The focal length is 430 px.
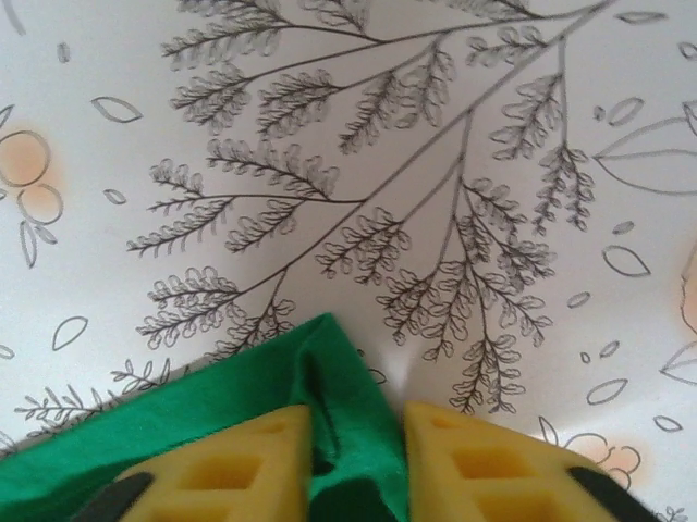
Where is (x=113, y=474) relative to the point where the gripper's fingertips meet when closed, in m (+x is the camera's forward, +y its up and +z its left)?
(0.005, -0.015, 0.057)

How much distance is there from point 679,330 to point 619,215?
0.089 ft

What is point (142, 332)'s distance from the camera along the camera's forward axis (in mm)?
95

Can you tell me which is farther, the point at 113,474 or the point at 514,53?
the point at 113,474

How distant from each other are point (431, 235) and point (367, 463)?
52mm

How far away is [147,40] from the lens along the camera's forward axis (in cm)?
8.3

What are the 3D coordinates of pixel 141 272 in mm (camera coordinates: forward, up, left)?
(92, -3, 46)

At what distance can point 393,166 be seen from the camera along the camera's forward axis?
0.084 metres

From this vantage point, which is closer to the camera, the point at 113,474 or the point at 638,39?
the point at 638,39

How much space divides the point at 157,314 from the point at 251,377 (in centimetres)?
2.5

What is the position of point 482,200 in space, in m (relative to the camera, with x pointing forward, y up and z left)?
(0.083, 0.012, -0.026)

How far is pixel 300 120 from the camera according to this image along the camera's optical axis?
0.083m

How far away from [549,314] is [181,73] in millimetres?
88

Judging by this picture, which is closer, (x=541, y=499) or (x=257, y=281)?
(x=541, y=499)

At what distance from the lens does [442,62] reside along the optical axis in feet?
0.260

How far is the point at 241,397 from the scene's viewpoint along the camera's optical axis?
93 millimetres

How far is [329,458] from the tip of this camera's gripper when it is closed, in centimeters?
1.0

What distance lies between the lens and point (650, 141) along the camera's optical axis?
3.11 inches

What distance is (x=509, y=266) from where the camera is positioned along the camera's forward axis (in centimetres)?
8.5

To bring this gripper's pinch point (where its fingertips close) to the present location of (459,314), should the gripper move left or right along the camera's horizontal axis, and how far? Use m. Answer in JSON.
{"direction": "right", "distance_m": 0.021}

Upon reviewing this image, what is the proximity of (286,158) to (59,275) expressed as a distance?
0.190ft

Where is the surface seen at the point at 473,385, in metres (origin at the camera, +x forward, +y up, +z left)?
(0.091, -0.027, -0.026)

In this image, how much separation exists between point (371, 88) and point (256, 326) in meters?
0.054

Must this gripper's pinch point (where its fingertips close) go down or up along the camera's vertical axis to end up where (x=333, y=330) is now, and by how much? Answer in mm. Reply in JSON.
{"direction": "up", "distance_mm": 21}

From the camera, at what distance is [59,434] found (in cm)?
10.1
